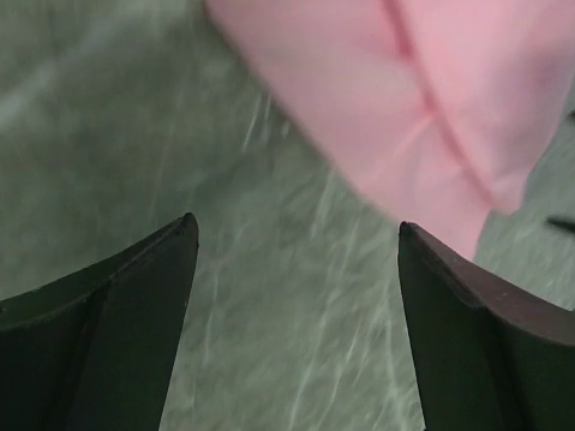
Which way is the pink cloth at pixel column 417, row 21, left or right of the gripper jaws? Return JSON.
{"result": "right"}

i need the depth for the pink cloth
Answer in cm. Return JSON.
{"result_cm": 25.0}

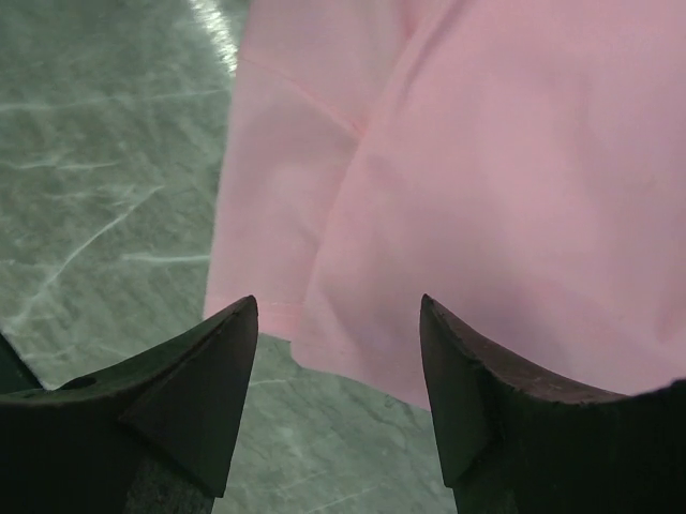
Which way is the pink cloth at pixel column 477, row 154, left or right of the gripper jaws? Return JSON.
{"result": "right"}

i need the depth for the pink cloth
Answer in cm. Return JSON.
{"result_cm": 18.2}

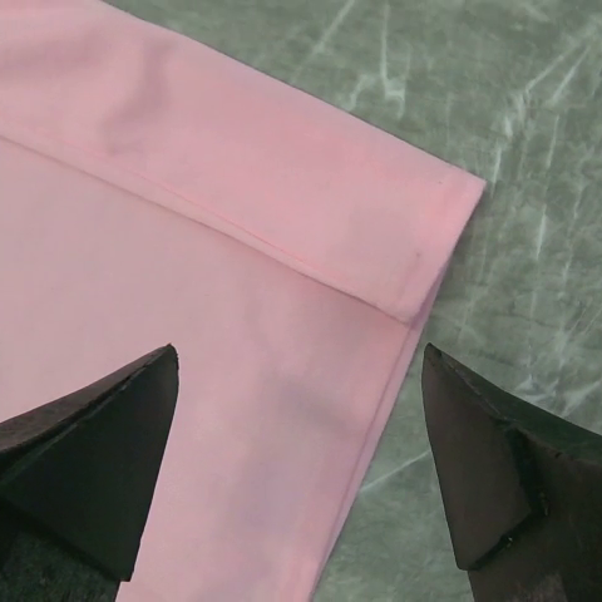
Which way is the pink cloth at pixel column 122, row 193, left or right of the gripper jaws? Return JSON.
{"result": "left"}

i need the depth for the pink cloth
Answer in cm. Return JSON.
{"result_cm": 22.9}

